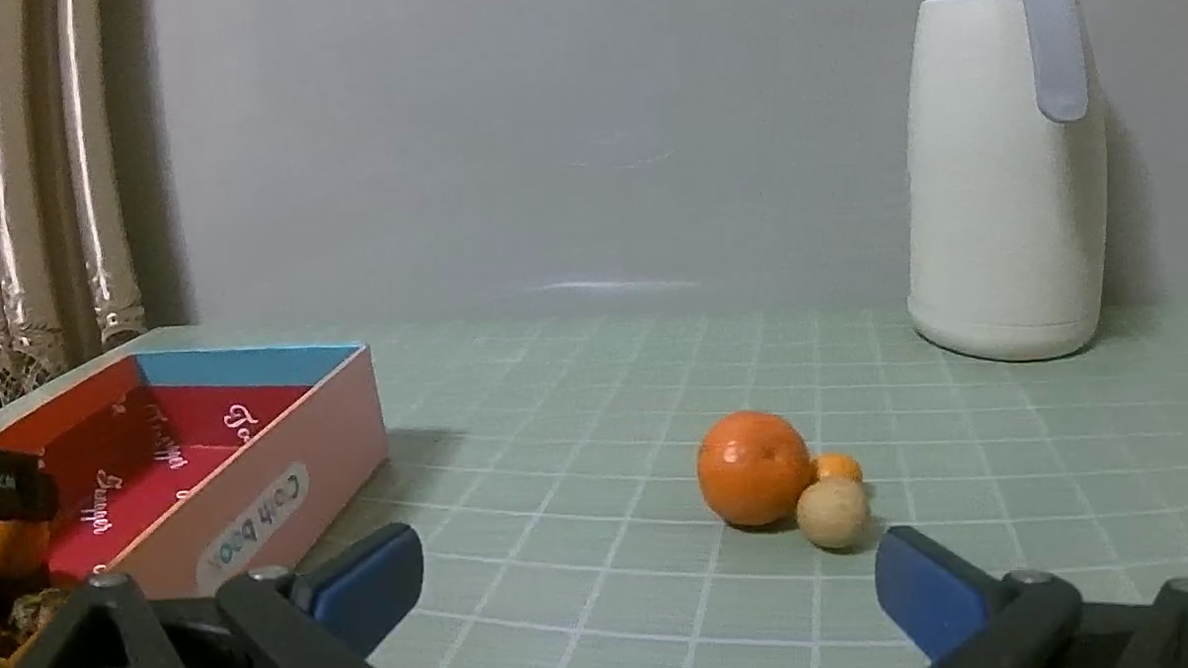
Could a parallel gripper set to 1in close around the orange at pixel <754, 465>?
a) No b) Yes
a

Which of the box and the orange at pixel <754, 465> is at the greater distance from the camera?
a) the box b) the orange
a

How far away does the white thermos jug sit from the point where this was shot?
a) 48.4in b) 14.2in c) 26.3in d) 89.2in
b

